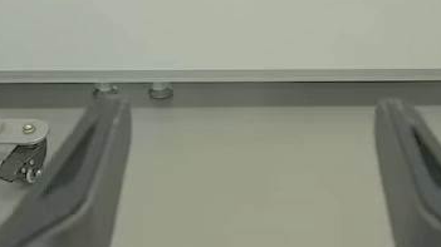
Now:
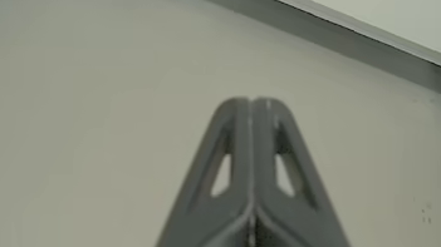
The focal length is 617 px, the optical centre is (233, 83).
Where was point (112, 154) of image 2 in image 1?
out of view
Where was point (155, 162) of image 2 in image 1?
out of view
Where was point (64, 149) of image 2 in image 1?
out of view
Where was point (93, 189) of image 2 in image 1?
out of view
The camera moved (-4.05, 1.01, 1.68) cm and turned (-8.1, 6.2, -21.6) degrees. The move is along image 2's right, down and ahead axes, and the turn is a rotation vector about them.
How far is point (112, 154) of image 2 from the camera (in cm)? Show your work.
Match in image 1: out of view, so can't triangulate
Depth ≈ 67.2 cm
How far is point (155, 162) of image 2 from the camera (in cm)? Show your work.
Match in image 1: out of view, so can't triangulate
Depth ≈ 68.6 cm
